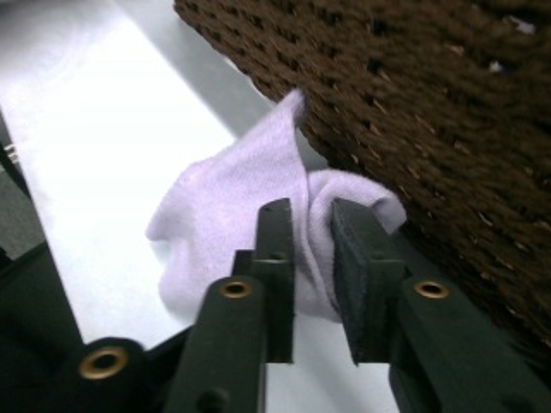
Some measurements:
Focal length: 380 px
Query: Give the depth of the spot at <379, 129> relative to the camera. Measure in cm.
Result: The depth is 12.5 cm.
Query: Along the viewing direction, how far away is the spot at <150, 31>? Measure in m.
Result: 0.260 m or so.
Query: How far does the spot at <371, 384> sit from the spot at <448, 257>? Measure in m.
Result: My estimate is 0.052 m.
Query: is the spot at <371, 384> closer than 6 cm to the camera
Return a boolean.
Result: False
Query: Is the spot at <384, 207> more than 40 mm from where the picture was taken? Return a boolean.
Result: True
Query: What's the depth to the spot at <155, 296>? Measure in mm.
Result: Depth: 158 mm.
